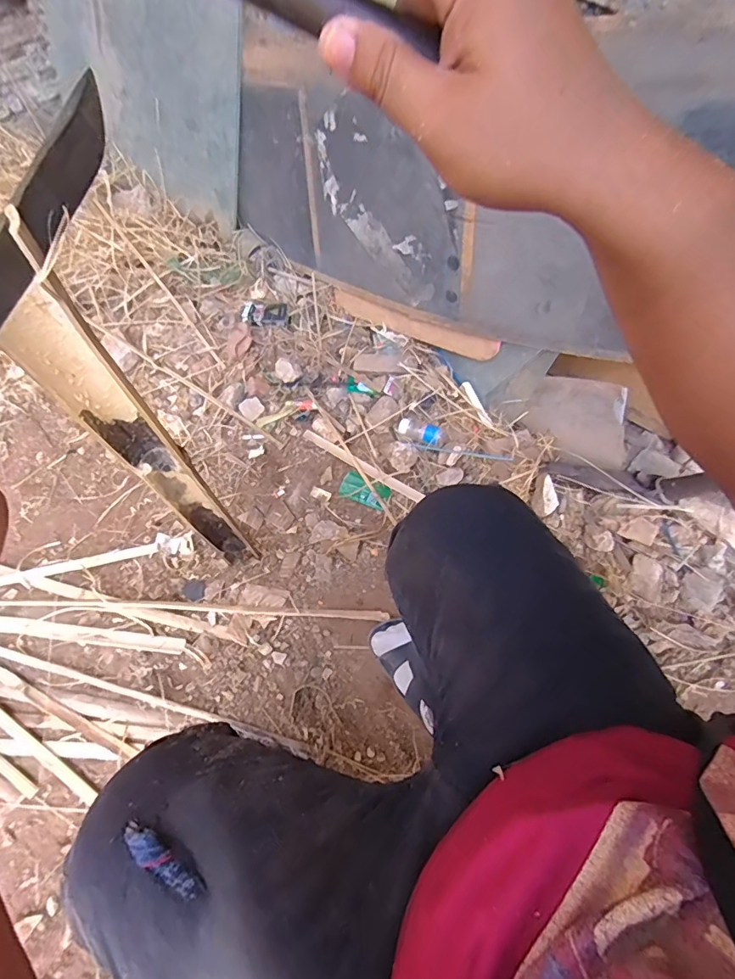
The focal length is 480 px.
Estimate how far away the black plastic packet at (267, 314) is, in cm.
111.4
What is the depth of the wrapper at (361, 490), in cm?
94.7
